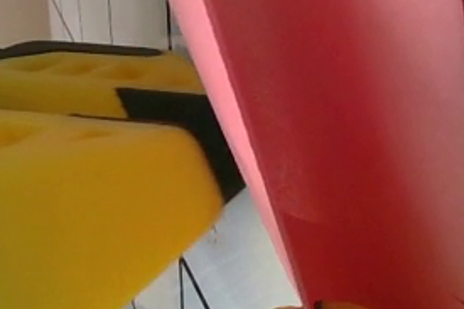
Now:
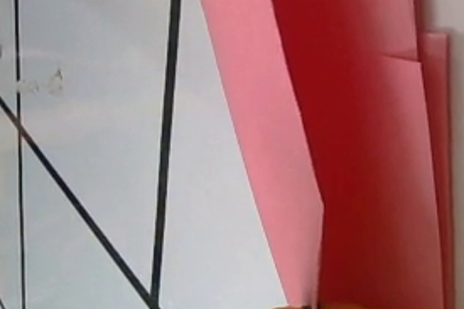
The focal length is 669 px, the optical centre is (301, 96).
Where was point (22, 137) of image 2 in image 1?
[182, 263]
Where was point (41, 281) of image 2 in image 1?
out of view
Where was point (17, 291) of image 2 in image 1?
out of view
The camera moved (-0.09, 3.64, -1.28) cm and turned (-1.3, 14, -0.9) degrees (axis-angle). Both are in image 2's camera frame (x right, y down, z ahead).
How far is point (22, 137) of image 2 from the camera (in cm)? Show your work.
Match in image 1: (182, 263)
Lens distortion: small
Corrected for the turn = (182, 263) rotated by (1.3, -14, 0.9) degrees = (0, 256)
Shift in y = 256 − 137 = 119 px
Pixels from centre = 256 − 96 = 160 px
Depth = (focal length × move down − pixels from centre × move ahead) ÷ shift = (669 × 3.64 − 160 × (-1.28)) ÷ 119 = (2435.16 − (-204.8)) ÷ 119 = 2639.96 ÷ 119 = 22.2 cm
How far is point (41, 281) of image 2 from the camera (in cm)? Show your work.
Match in image 1: out of view, so can't triangulate
Depth by eye ≈ 23.0 cm
